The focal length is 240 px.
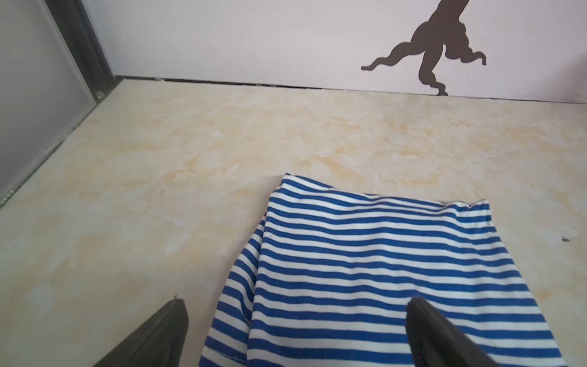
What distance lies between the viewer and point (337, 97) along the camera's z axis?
1.362 feet

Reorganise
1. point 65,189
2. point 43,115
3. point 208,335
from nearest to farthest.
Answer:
point 208,335 < point 65,189 < point 43,115

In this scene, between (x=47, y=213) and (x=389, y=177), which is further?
(x=389, y=177)

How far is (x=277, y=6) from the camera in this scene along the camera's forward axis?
0.39 m

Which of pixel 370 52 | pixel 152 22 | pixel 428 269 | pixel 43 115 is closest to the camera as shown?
pixel 428 269

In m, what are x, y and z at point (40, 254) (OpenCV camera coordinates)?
(-0.193, 0.051, 0.178)

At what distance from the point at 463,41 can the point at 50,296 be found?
25.61 inches

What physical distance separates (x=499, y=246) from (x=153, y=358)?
0.28 metres

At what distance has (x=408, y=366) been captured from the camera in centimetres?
15.6

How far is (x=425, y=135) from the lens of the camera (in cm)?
35.9

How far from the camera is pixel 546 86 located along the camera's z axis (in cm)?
50.7

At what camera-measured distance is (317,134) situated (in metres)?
0.33

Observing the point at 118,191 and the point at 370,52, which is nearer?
the point at 118,191

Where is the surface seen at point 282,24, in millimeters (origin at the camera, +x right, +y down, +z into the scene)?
(-18, -254, 401)

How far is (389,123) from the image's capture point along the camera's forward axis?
0.37 meters

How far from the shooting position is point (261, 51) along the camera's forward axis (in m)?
0.42

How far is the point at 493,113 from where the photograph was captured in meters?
0.44

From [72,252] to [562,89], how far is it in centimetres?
86.1

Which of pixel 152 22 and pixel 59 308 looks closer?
pixel 59 308

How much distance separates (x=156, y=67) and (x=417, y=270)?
1.631 feet

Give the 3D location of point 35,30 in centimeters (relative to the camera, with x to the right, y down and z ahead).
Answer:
(-34.8, -19.3, 31.2)

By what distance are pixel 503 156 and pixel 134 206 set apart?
1.546 feet

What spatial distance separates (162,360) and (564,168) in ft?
1.66
